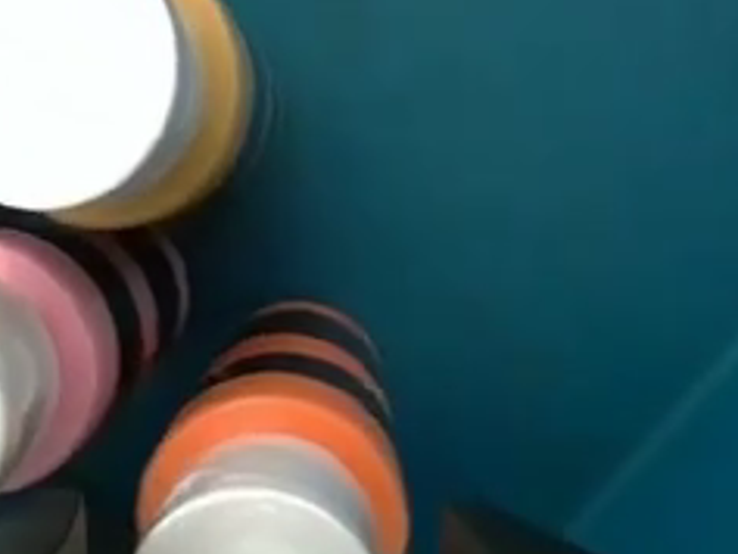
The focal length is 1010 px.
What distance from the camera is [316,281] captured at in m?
0.196

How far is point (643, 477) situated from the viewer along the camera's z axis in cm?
19.9

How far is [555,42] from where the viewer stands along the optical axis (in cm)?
19.4

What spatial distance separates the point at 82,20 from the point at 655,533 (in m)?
0.138

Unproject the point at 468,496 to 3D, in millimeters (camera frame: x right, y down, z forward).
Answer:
(19, 43, 202)

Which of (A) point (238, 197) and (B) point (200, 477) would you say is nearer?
(B) point (200, 477)

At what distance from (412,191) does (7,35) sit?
4.43 inches

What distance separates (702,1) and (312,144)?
71 millimetres

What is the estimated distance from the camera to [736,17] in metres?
0.195

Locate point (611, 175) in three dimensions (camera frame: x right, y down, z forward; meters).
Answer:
(0.042, -0.018, 0.197)

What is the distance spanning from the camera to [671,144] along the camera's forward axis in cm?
19.7

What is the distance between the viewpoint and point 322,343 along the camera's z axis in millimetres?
155

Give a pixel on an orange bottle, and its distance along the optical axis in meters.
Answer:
(256, 539), 0.098 meters

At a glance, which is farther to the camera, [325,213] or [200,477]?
[325,213]

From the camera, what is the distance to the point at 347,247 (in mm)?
196

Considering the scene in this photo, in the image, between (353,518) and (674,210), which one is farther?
(674,210)

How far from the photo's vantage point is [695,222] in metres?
0.199

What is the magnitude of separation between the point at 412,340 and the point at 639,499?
0.050 meters
